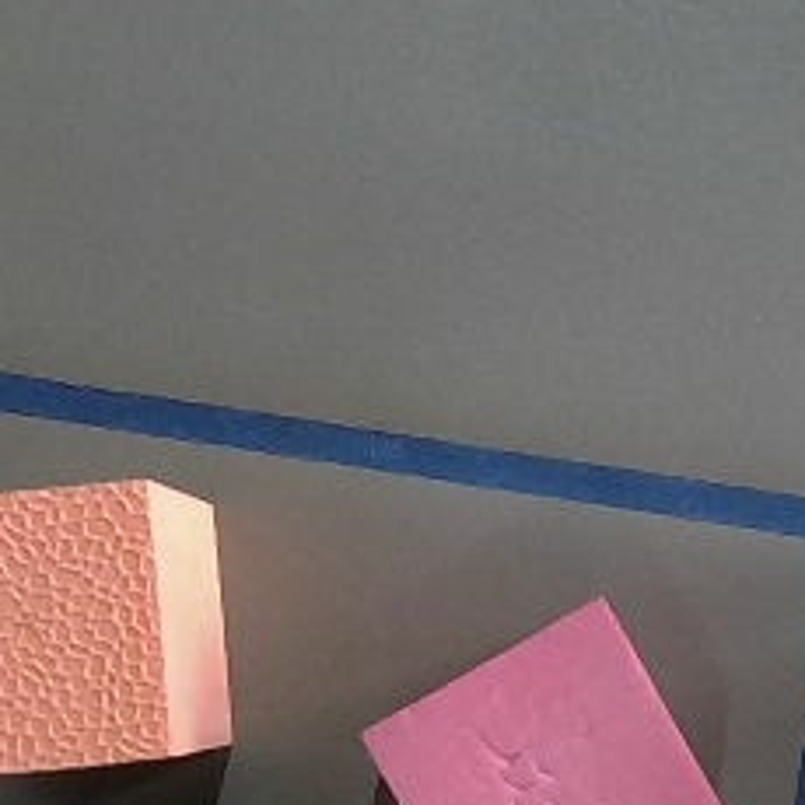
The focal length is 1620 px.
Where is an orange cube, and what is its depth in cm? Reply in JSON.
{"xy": [50, 631], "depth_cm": 34.3}
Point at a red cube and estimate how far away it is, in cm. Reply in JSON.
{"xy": [544, 785], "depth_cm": 34.0}
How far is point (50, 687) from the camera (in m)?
0.342
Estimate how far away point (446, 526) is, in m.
0.400
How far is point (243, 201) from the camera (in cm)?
40.3
